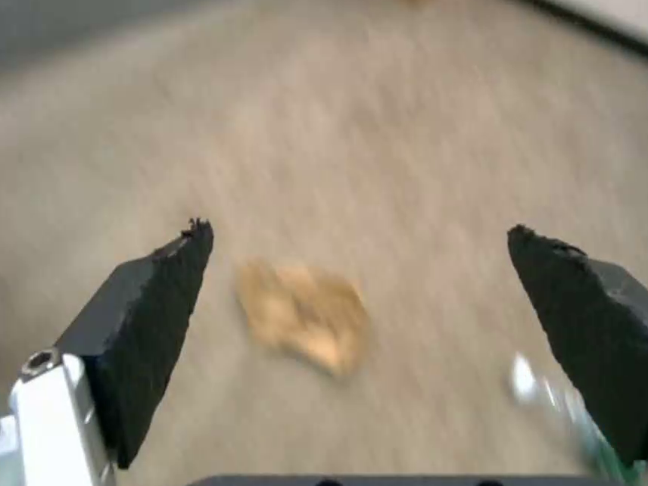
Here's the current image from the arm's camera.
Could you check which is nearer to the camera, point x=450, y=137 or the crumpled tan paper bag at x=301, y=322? crumpled tan paper bag at x=301, y=322
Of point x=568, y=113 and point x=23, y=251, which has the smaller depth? point x=23, y=251
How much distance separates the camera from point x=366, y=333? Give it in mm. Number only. 491
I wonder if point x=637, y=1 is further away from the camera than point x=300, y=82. yes
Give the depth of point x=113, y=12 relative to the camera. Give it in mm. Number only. 766
